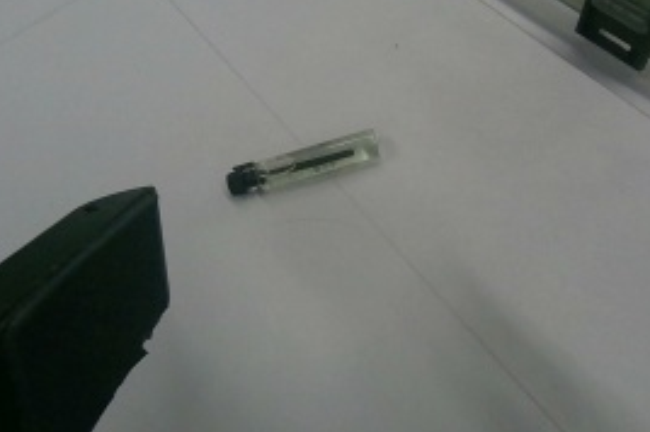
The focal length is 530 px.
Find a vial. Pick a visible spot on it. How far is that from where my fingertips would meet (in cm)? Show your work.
Where the fingertips would meet: at (414, 209), depth ≈ 11.2 cm
Vial: at (306, 163), depth ≈ 17.9 cm
Forward = object depth − fingertip depth = 17.9 − 11.2 = 6.7 cm
Right of the fingertips ≈ -3.1 cm
Down from the fingertips ≈ -1.2 cm
Distance = √(forward² + right² + down²) = √(6.7² + (-3.1)² + (-1.2)²) = 7.5 cm
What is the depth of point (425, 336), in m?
0.151
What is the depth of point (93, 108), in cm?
21.1
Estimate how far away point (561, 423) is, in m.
0.135
